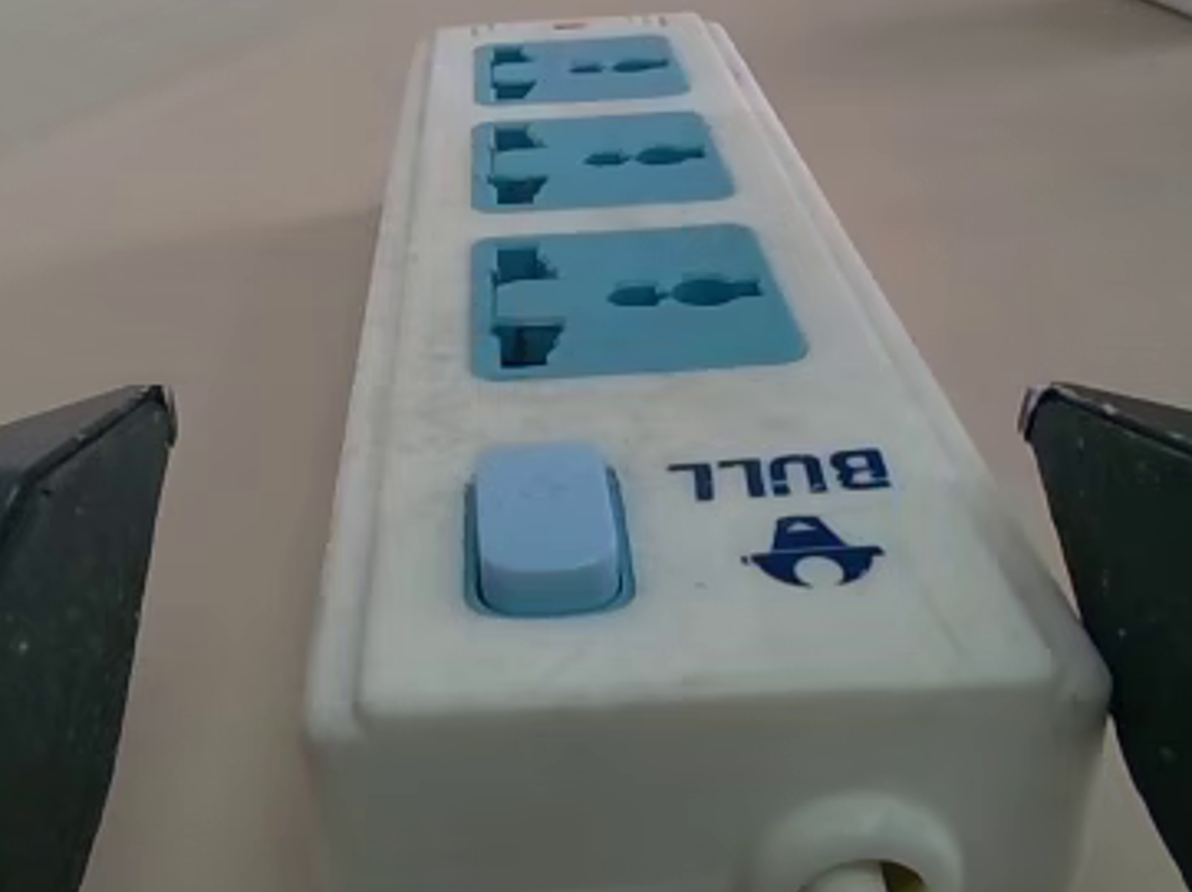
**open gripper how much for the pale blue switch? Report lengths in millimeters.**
11

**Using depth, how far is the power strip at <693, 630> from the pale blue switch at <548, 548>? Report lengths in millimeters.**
12

